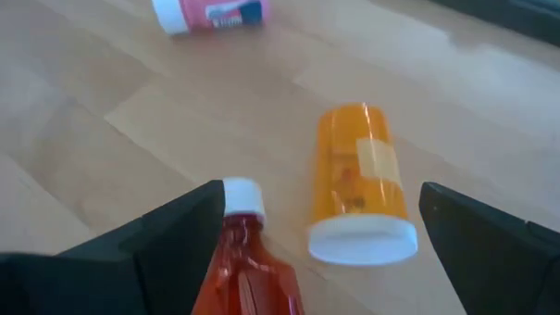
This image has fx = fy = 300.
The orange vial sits 20 mm from the gripper's fingertips.
